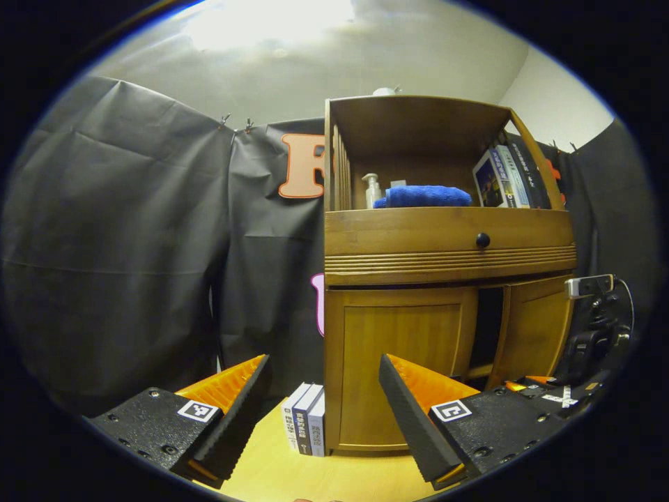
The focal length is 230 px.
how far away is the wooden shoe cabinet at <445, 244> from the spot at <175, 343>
About 0.673 meters
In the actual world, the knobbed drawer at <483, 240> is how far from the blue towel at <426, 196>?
About 0.145 meters
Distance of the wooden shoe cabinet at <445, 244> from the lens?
About 0.345 meters
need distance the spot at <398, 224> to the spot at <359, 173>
About 0.514 meters
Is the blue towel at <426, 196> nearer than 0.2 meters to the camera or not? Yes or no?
No
